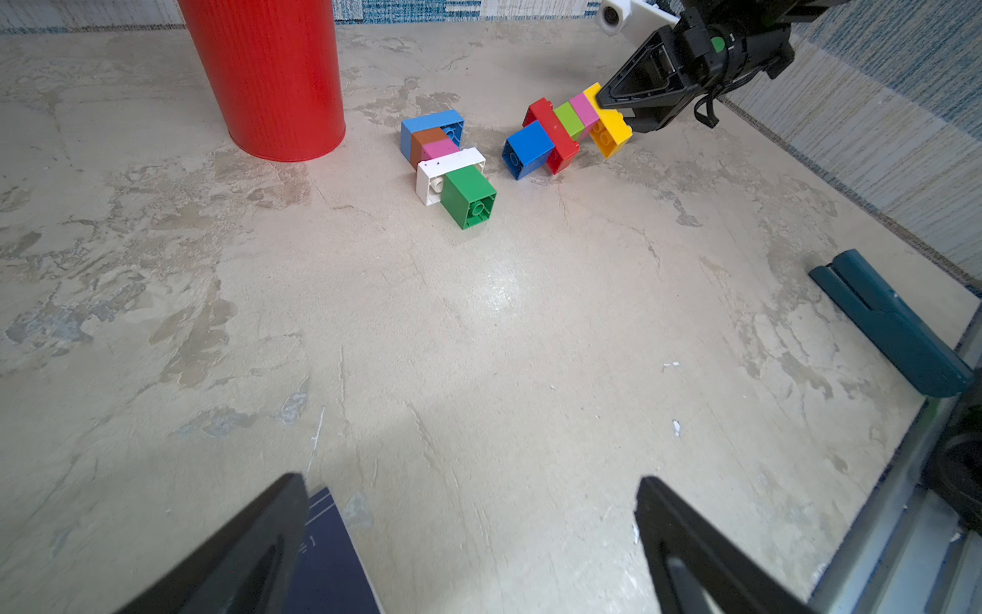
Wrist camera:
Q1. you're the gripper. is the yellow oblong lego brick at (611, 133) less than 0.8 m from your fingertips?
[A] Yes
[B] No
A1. [A] Yes

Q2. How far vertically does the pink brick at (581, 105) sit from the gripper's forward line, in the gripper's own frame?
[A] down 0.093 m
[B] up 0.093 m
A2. [B] up 0.093 m

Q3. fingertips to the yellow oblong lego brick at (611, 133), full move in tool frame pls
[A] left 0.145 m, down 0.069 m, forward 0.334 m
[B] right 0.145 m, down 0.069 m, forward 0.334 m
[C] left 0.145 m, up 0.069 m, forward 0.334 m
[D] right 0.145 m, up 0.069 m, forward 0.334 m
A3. [D] right 0.145 m, up 0.069 m, forward 0.334 m

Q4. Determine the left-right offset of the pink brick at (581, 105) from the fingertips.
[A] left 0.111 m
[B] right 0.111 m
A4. [B] right 0.111 m

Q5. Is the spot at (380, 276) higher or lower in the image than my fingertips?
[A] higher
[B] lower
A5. [A] higher

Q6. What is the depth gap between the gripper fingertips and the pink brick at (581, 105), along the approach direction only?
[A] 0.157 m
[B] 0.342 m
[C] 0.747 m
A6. [B] 0.342 m

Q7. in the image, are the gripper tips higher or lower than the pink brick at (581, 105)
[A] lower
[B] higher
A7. [A] lower

